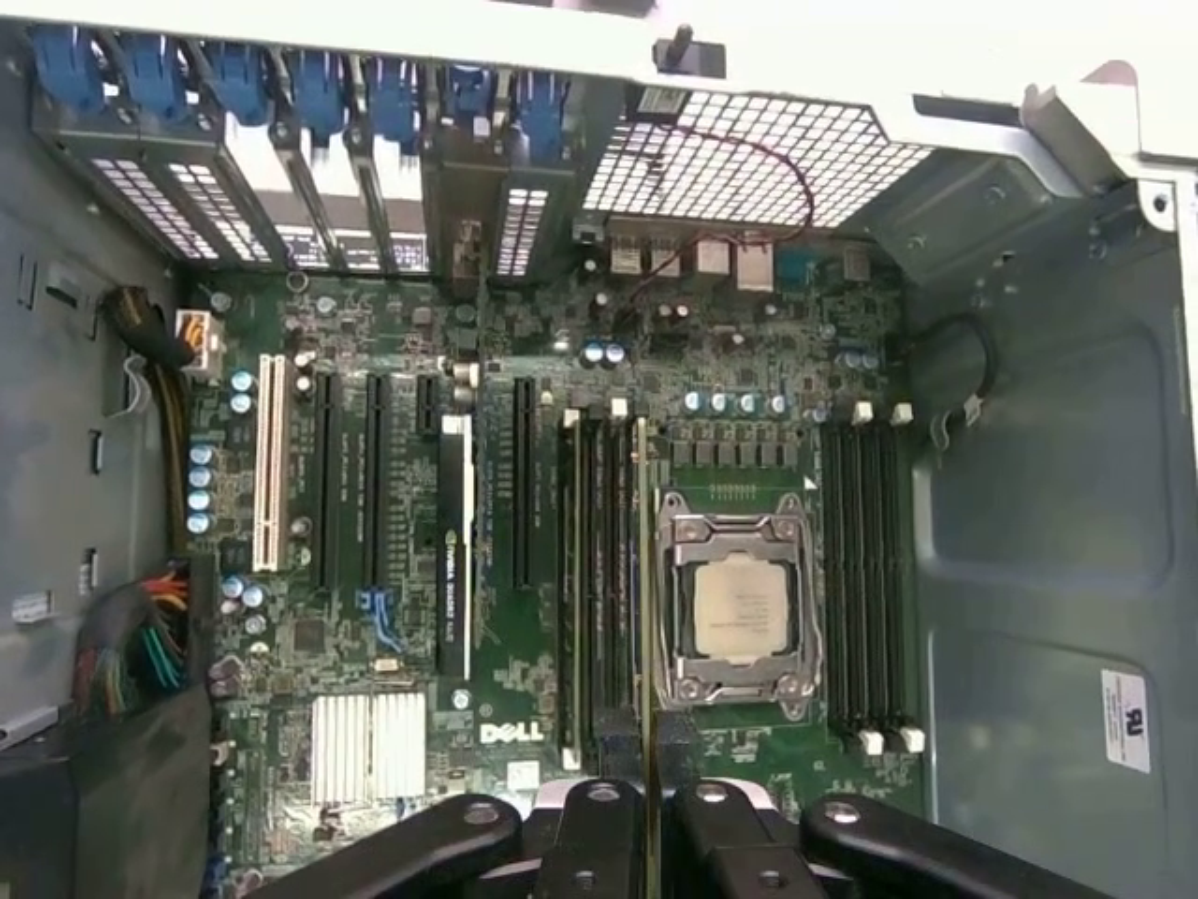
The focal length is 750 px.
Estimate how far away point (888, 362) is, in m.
0.359
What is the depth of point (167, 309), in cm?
29.2
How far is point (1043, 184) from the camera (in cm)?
22.5
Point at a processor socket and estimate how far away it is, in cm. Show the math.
Position in the image: (738, 628)
Endpoints: (739, 515), (739, 701)
Size in the image = 701 - 515 = 186 px
Actual size ≈ 8.2 cm
Distance = focal length · actual size / size in the image = 750 · 8.2 / 186 = 33.1 cm
